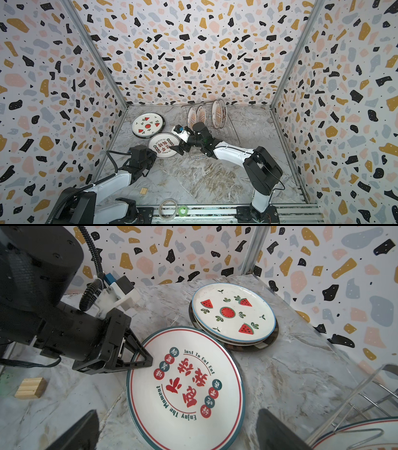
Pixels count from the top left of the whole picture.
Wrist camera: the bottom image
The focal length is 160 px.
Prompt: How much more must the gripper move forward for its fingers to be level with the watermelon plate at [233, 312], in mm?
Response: 317

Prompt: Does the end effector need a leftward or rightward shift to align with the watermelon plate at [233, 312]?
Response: right

